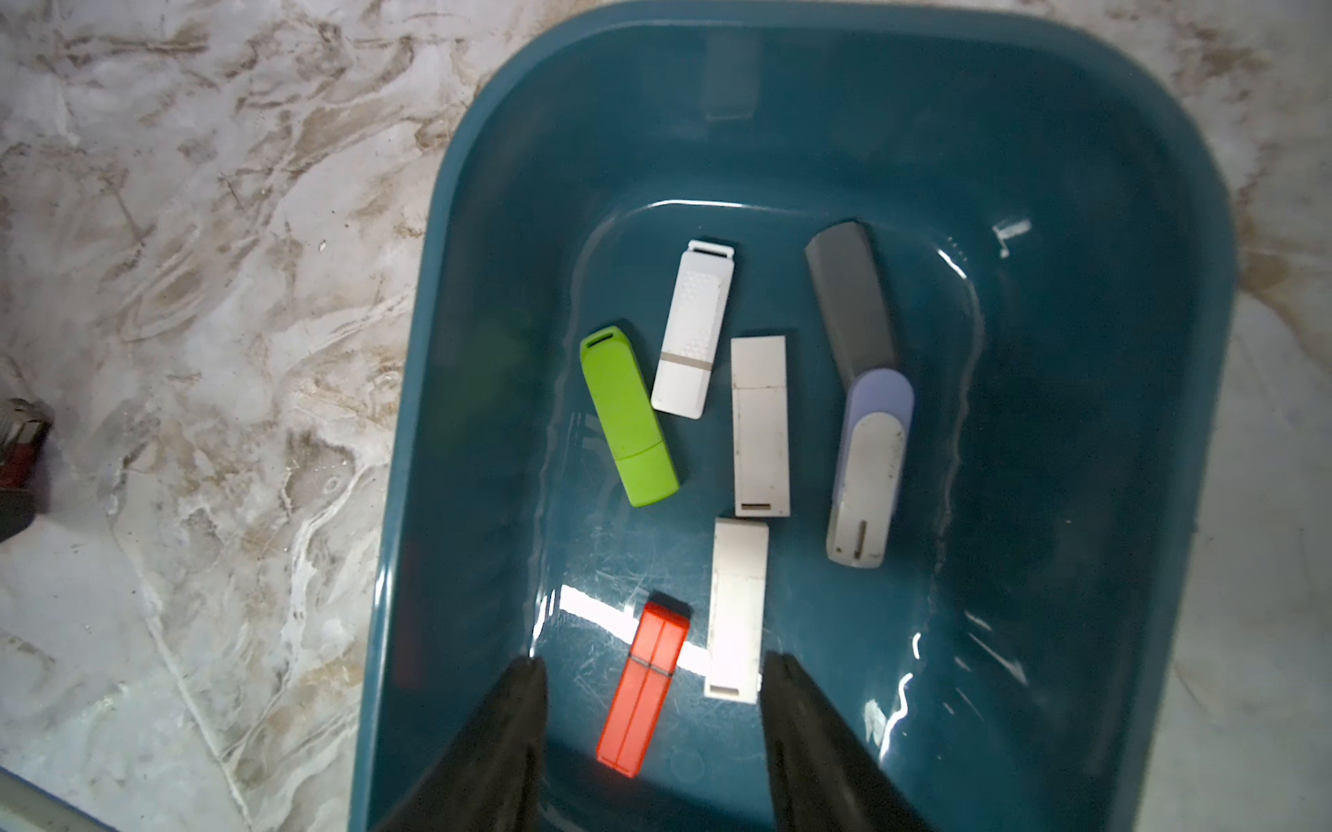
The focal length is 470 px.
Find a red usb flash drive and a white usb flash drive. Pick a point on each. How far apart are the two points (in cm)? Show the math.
Red usb flash drive: at (663, 628), depth ≈ 16.1 cm
White usb flash drive: at (705, 272), depth ≈ 15.6 cm
Gap in the image plane ≈ 11.4 cm
Depth gap = 16.1 - 15.6 = 0.5 cm
Straight-line distance = √(gap in the image plane² + depth gap²) = √(11.4² + 0.5²) = 11.4 cm
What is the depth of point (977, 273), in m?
0.144
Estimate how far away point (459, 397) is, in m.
0.125
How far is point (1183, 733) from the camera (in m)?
0.143
